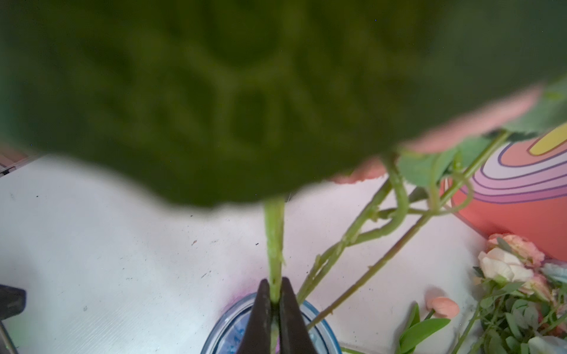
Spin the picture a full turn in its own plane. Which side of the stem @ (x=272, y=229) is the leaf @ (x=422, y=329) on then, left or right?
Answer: right
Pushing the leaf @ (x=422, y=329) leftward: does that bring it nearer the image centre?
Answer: yes
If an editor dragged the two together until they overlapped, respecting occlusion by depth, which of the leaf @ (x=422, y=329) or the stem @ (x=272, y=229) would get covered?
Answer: the leaf
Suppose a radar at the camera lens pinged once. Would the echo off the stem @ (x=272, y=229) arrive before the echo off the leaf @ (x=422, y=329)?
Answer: yes
